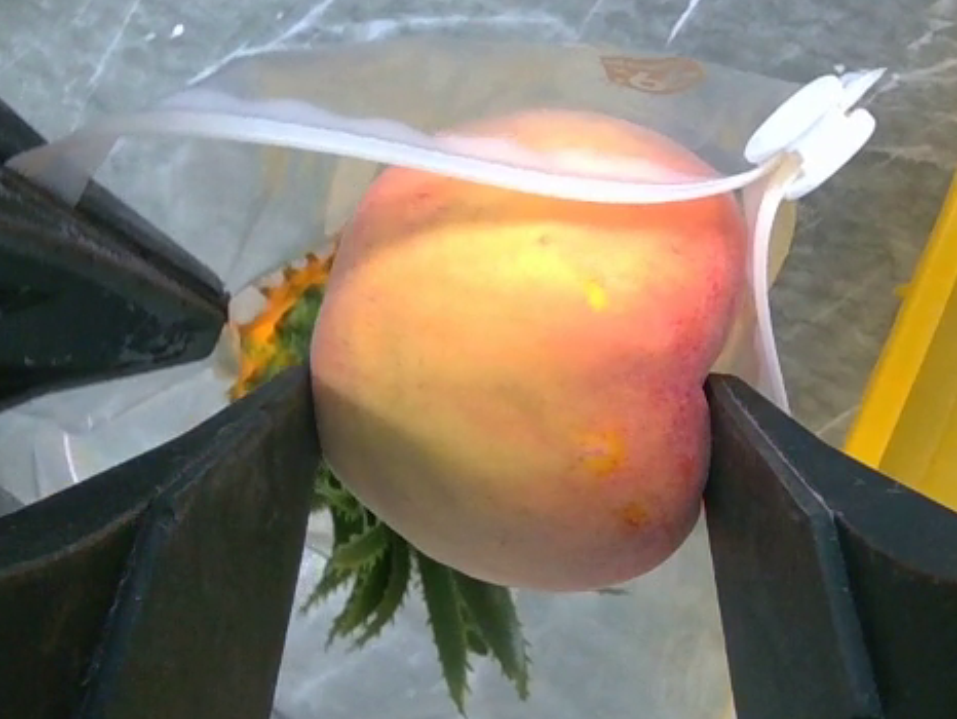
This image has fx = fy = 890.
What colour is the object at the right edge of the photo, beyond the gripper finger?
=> It is yellow.
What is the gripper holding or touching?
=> The gripper is holding a peach between its dark fingers.
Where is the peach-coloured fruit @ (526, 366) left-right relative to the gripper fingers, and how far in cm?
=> right by 0.3 centimeters
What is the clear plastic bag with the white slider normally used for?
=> It is normally used for storing or carrying things while keeping them closed in.
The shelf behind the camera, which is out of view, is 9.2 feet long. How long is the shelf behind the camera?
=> The shelf behind the camera is 9.2 feet long.
